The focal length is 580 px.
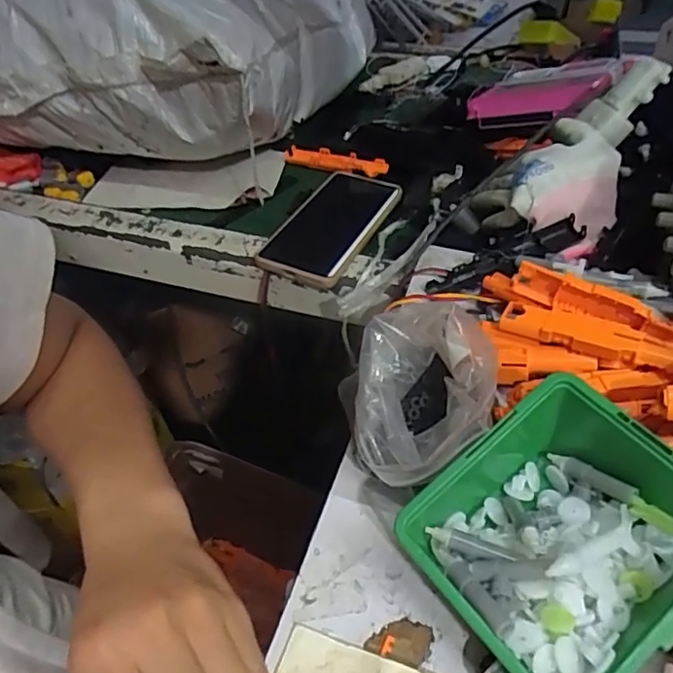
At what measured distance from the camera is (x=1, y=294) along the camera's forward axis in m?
0.30

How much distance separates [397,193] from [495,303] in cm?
21.0

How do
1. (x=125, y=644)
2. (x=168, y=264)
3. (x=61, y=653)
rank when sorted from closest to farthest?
(x=125, y=644), (x=61, y=653), (x=168, y=264)

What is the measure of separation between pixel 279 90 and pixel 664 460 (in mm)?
480

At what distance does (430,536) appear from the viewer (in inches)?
11.51

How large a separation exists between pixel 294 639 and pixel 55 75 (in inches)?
20.02

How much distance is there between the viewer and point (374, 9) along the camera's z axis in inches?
34.60

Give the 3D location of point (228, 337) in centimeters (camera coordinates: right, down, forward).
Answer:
(-19.1, 0.2, 102.0)

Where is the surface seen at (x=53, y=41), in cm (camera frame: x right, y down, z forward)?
(-25.3, -26.3, 51.0)

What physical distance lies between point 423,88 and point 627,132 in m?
0.36

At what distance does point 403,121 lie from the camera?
0.69 m

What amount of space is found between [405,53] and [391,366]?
2.318 ft

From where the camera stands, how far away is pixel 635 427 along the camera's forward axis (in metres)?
0.28

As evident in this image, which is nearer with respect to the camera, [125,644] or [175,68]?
[125,644]

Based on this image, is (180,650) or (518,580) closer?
(180,650)

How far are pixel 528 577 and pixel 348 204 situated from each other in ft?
1.36

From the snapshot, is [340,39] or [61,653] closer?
[61,653]

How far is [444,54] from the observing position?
0.84m

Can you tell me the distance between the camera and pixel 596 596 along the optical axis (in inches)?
10.30

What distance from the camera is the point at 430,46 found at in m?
0.87

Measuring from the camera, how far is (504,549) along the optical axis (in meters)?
0.28

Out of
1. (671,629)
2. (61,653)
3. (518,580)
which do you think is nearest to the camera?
(671,629)

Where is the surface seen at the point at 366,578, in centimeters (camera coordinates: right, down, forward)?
(1.6, 12.7, 30.7)
